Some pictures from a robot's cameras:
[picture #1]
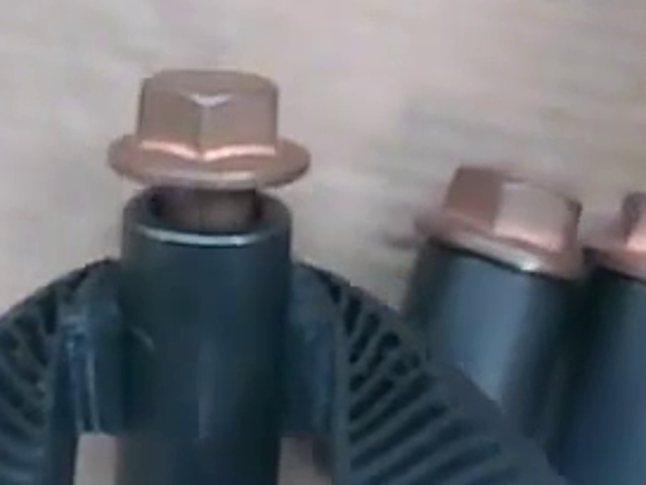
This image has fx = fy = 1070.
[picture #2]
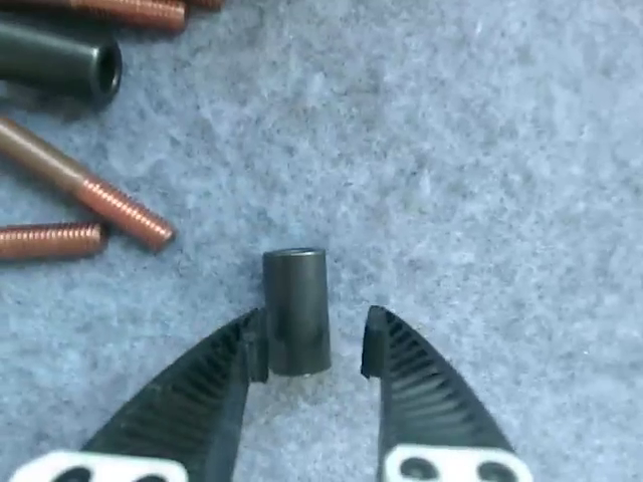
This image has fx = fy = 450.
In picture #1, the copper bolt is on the right.
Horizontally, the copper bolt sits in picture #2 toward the left.
